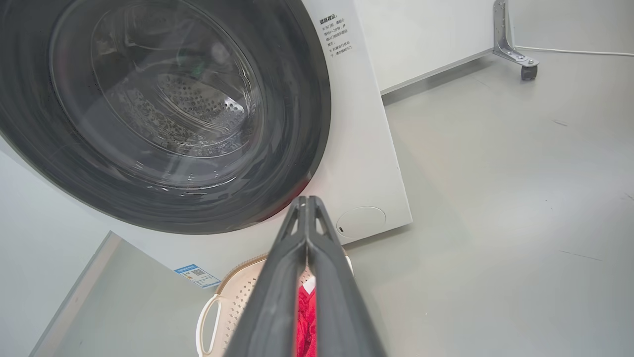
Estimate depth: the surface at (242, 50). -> 13.1 inches
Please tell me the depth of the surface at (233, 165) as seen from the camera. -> 17.4 inches
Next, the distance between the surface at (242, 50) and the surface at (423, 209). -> 21.0 inches
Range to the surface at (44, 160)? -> 14.6 inches
